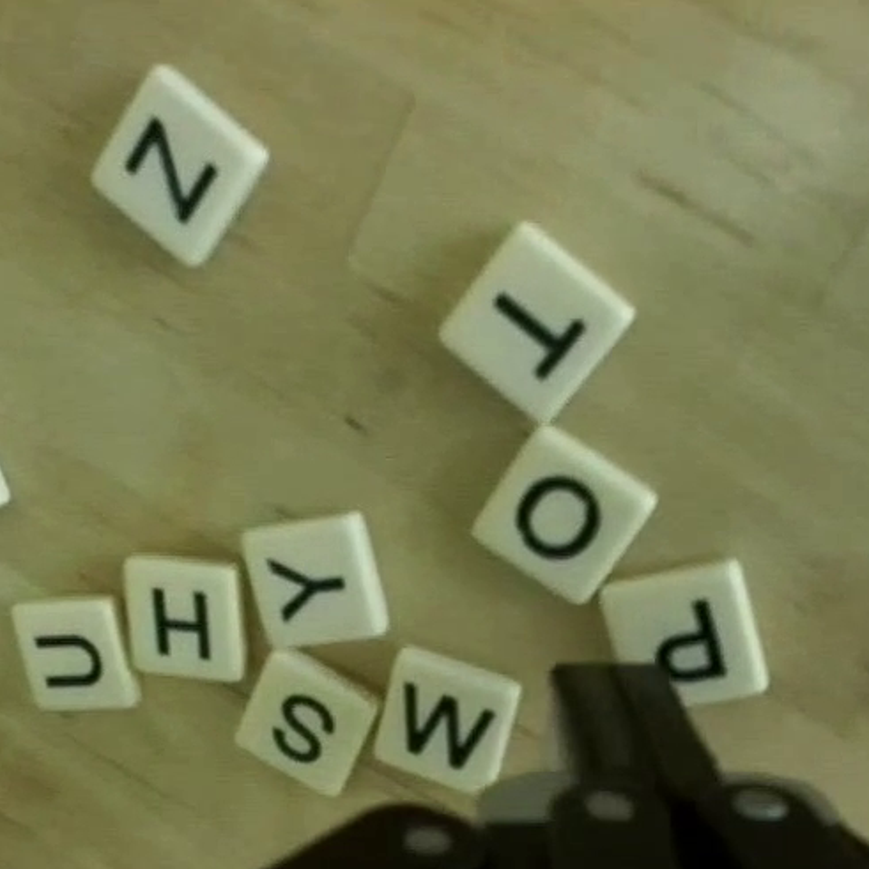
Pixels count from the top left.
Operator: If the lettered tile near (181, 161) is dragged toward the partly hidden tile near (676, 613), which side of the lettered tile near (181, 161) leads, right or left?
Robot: Right.
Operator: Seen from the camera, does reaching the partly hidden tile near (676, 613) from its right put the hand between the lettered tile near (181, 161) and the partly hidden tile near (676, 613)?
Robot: No.
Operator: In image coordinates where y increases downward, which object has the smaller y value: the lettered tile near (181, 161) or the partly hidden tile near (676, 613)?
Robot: The lettered tile.
